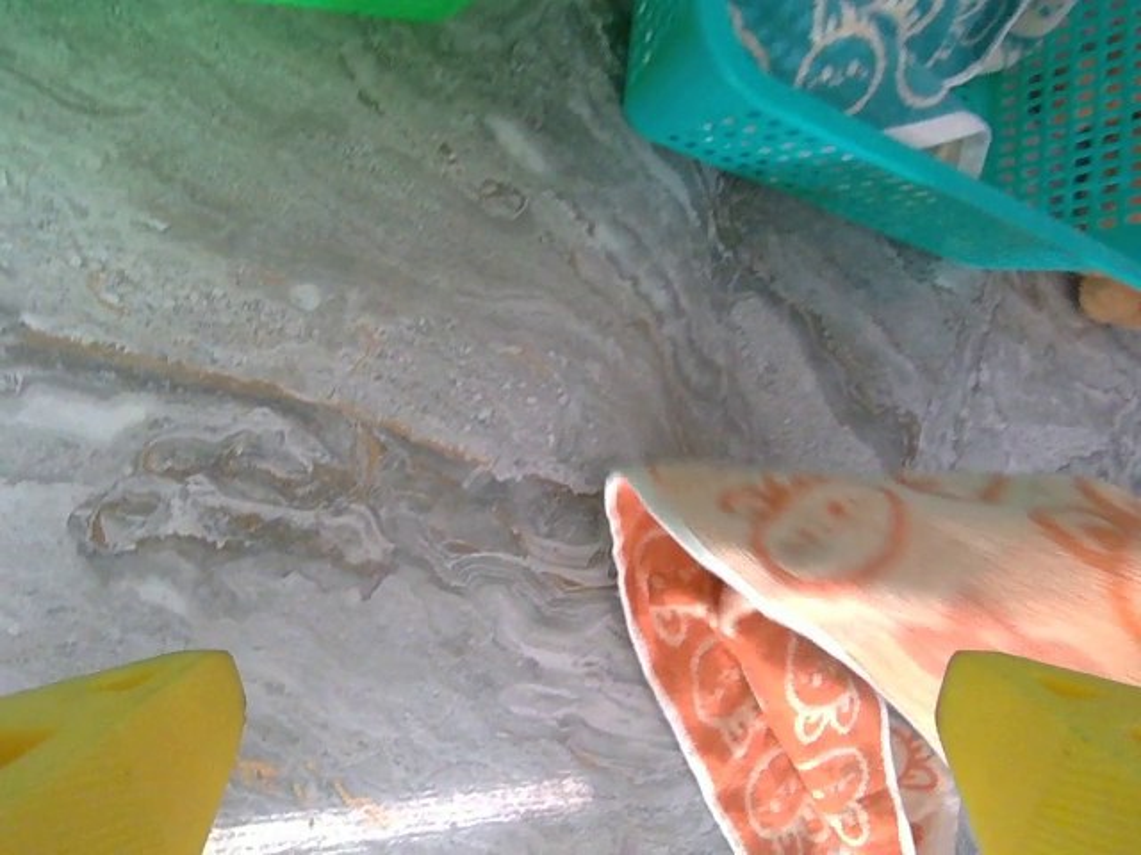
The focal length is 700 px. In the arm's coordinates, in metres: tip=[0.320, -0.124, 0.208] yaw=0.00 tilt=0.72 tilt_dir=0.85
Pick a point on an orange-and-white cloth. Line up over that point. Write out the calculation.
Orange-and-white cloth: at (803, 606)
Spot straight below the gripper: (328, 557)
Offset right in the picture ≈ 0.137 m
Offset up in the picture ≈ -0.015 m
Picture right, in the arm's axes = (cos(yaw), sin(yaw)) = (cos(0.00), sin(0.00)) = (1.000, 0.000)
Picture up, in the arm's axes = (-sin(yaw), cos(yaw)) = (0.000, 1.000)
Move = offset right × picture right + offset up × picture up = 0.137 × (1.000, 0.000) + (-0.015) × (0.000, 1.000) = (0.137, -0.015) m
Target = tip + move = (0.320, -0.124) + (0.137, -0.015) = (0.457, -0.139) m
Length of the move = √(0.137² + (-0.015)²) = 0.138 m
Already lined up (within 0.02 m)? 0.138 ≥ 0.02, so no
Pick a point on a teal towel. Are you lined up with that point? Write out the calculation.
Teal towel: at (885, 61)
Spot straight below the gripper: (328, 557)
Offset right in the picture ≈ 0.251 m
Offset up in the picture ≈ 0.238 m
Picture right, in the arm's axes = (cos(yaw), sin(yaw)) = (cos(0.00), sin(0.00)) = (1.000, 0.000)
Picture up, in the arm's axes = (-sin(yaw), cos(yaw)) = (0.000, 1.000)
Move = offset right × picture right + offset up × picture up = 0.251 × (1.000, 0.000) + 0.238 × (0.000, 1.000) = (0.251, 0.238) m
Target = tip + move = (0.320, -0.124) + (0.251, 0.238) = (0.571, 0.114) m
Length of the move = √(0.251² + 0.238²) = 0.346 m
Lined up (within 0.02 m)? 0.346 ≥ 0.02, so no
